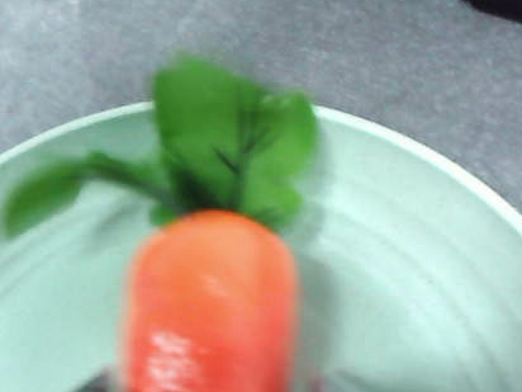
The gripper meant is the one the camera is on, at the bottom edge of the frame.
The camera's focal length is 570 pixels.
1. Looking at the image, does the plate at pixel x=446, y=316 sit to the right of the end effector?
yes
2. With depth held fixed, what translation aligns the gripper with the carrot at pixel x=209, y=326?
The move is 0.1 centimeters left and 1.9 centimeters up.
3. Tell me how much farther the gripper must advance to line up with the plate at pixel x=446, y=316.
Looks like 1.2 centimeters.
